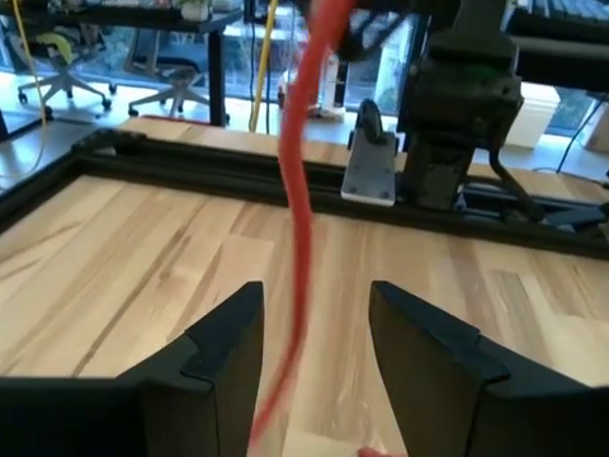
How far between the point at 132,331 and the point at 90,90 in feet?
10.03

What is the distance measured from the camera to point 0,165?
2033mm

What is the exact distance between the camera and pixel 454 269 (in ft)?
1.15

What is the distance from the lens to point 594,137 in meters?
2.79

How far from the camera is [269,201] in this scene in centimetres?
40.8

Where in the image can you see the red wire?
[300, 191]

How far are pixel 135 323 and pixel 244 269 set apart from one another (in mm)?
92

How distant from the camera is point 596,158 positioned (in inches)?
107.55

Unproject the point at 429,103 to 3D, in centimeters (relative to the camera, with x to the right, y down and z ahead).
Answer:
(9.7, -9.8, 33.0)

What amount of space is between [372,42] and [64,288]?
26.2cm

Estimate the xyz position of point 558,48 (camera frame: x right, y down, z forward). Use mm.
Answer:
(192, -136, 326)

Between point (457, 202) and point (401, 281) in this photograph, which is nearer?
point (401, 281)

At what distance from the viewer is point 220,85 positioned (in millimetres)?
1878

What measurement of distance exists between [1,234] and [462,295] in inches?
15.09

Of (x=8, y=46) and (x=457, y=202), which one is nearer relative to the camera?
(x=457, y=202)

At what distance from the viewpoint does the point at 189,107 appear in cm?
277.1

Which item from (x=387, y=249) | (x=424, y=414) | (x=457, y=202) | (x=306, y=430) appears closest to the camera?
(x=424, y=414)

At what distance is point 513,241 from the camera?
38.7 cm
